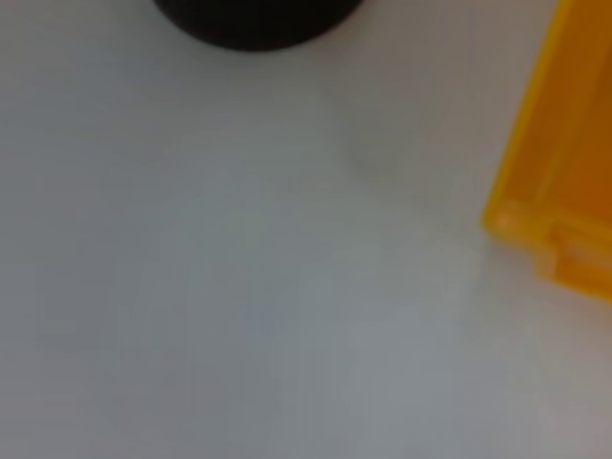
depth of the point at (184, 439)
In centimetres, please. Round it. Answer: Roughly 23 cm
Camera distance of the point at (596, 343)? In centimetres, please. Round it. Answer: Roughly 22 cm
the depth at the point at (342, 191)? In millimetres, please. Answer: Roughly 236 mm
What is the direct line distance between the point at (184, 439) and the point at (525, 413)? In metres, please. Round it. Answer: Roughly 0.09 m
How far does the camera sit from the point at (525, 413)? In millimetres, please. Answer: Roughly 214 mm
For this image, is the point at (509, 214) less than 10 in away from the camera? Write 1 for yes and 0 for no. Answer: 1
